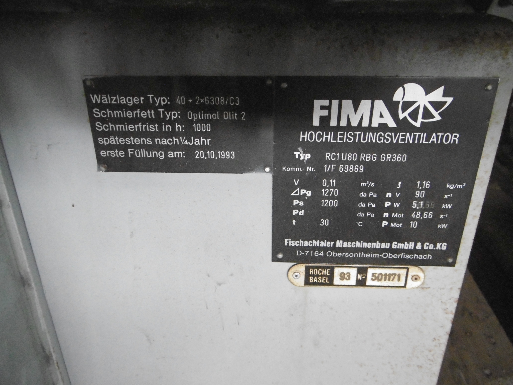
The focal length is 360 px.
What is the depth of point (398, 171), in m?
0.239
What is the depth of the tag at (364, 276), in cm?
26.8
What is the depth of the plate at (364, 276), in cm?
26.8
